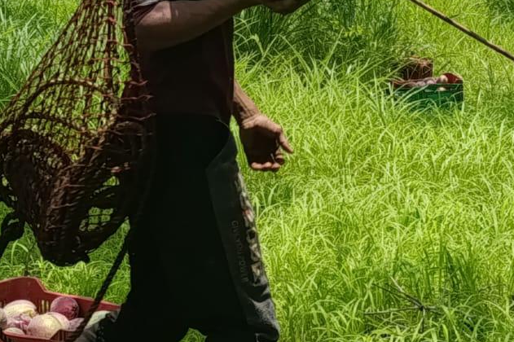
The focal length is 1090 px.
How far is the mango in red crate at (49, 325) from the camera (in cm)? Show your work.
Endpoints: (25, 331), (68, 322)
Actual size ≈ 11.8 cm
Size in pixels = √((68 − 25)² + (331 − 322)²) = 44 px
Distance from the camera = focal length × actual size ÷ size in pixels = 1090 × 11.8 ÷ 44 = 292.3 cm
